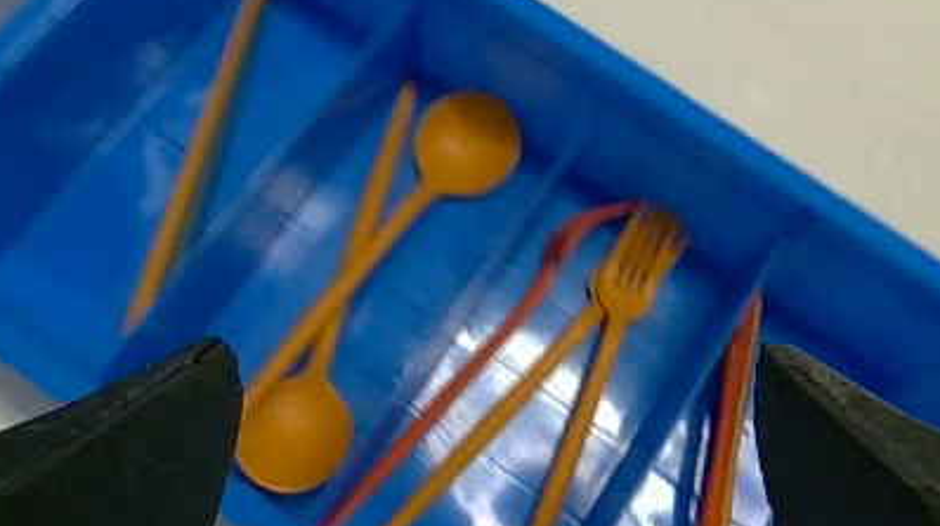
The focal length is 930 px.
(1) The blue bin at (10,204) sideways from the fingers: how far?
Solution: left 7.3 in
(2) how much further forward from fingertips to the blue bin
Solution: about 5.8 in
